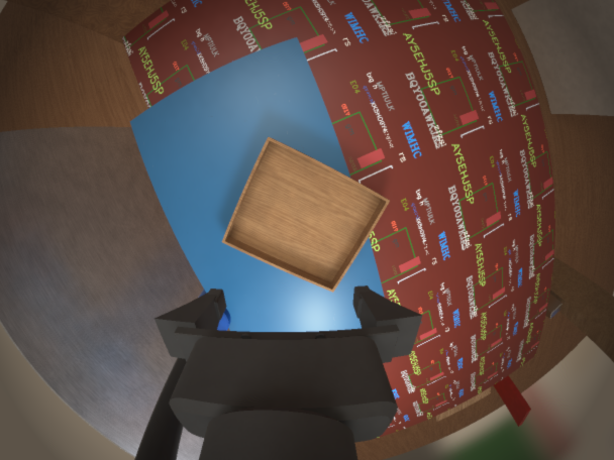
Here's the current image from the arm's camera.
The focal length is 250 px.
Operator: Give the range difference of the point at 143,175 relative to the point at 118,376.
[A] 0.397 meters [B] 0.699 meters
Robot: A
Operator: does the camera sit more than 0.7 meters from the tray near 303,216
[A] No [B] Yes
Robot: A
Operator: What's the z-distance of the point at 470,70 from the camera?
[A] 0.186 meters [B] 0.331 meters [C] 0.588 meters
Robot: B
Operator: Say whether the point at 227,180 is located less than 0.22 meters from the camera that shot this.
[A] No [B] Yes
Robot: A
